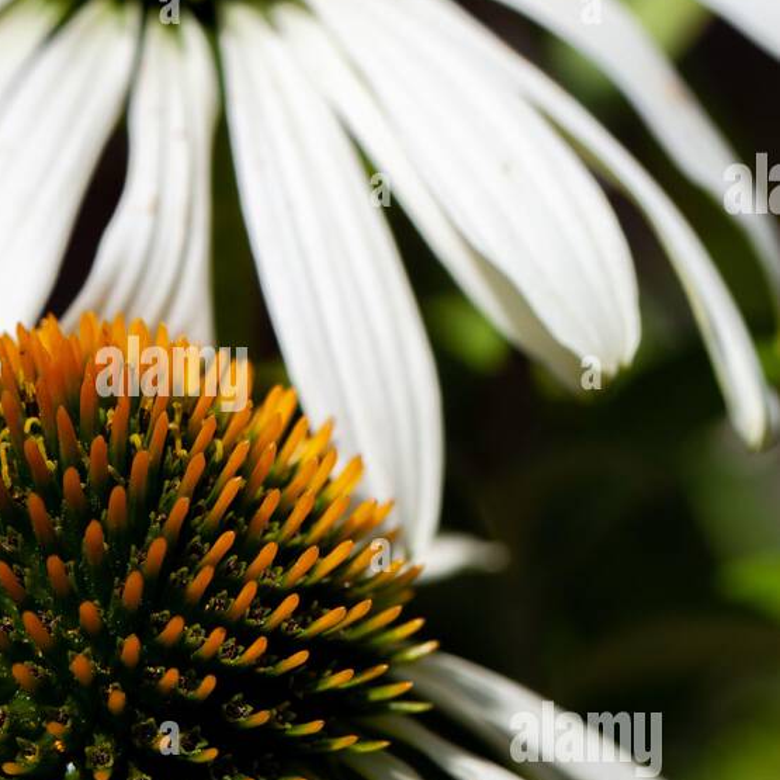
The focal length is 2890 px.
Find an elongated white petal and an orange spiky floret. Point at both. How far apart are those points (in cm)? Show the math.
Elongated white petal: pixel (330, 274), depth ~ 17.4 cm
Orange spiky floret: pixel (99, 590), depth ~ 15.5 cm
Gap in the image plane ~ 2.3 cm
Depth gap = 17.4 - 15.5 = 1.9 cm
Straight-line distance = sqrt(gap in the image plane**2 + depth gap**2) = sqrt(2.3**2 + 1.9**2) = 3.0 cm
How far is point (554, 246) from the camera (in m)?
0.17
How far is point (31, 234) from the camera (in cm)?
17.8
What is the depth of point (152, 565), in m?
0.15
